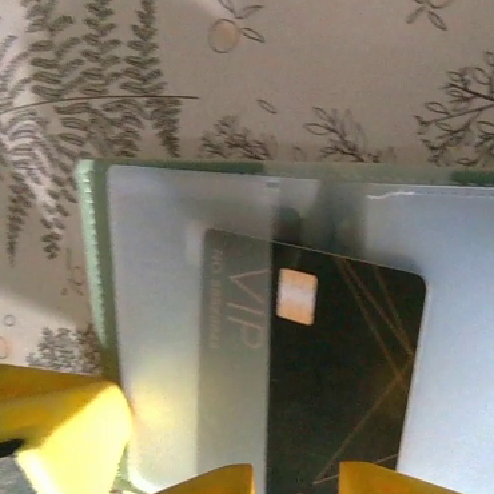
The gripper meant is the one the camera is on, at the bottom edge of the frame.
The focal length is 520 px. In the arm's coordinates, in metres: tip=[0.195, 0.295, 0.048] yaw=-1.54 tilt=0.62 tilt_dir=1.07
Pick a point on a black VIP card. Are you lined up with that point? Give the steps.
Black VIP card: at (338, 318)
Spot straight below the gripper: (349, 445)
Offset right in the image: about -0.001 m
Offset up in the image: about 0.027 m
Image right, in the arm's axes = (cos(yaw), sin(yaw)) = (cos(-1.54), sin(-1.54)) = (0.031, -1.000)
Image up, in the arm's axes = (-sin(yaw), cos(yaw)) = (1.000, 0.031)
Move = offset right * image right + offset up * image up = -0.001 * (0.031, -1.000) + 0.027 * (1.000, 0.031) = (0.027, 0.002) m
Goal = tip + move = (0.195, 0.295) + (0.027, 0.002) = (0.222, 0.297) m
Distance to move = sqrt(0.027^2 + 0.002^2) = 0.027 m
Lined up (within 0.02 m)? 0.027 >= 0.02, so no
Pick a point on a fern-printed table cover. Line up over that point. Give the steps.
Fern-printed table cover: at (0, 78)
Spot straight below the gripper: (349, 445)
Offset right in the image: about -0.129 m
Offset up in the image: about 0.096 m
Image right, in the arm's axes = (cos(yaw), sin(yaw)) = (cos(-1.54), sin(-1.54)) = (0.031, -1.000)
Image up, in the arm's axes = (-sin(yaw), cos(yaw)) = (1.000, 0.031)
Move = offset right * image right + offset up * image up = -0.129 * (0.031, -1.000) + 0.096 * (1.000, 0.031) = (0.092, 0.132) m
Goal = tip + move = (0.195, 0.295) + (0.092, 0.132) = (0.287, 0.427) m
Distance to move = sqrt(0.092^2 + 0.132^2) = 0.161 m
Lined up before moving (within 0.02 m)? 0.161 >= 0.02, so no
